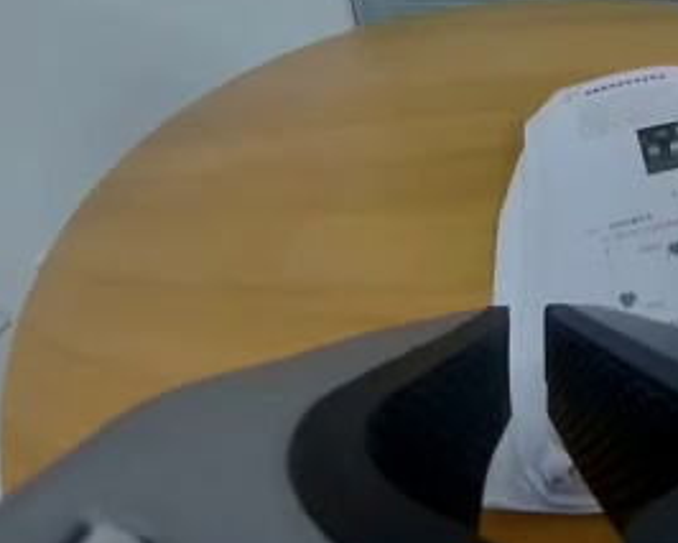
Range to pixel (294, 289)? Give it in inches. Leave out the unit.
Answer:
10.4
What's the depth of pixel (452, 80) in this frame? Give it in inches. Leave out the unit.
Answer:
15.7
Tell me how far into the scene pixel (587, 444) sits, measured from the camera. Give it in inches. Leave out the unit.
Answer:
3.6
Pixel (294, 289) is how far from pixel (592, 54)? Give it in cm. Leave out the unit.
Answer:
40.5
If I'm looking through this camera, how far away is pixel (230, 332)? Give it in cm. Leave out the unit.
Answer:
26.0
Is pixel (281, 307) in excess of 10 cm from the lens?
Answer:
yep
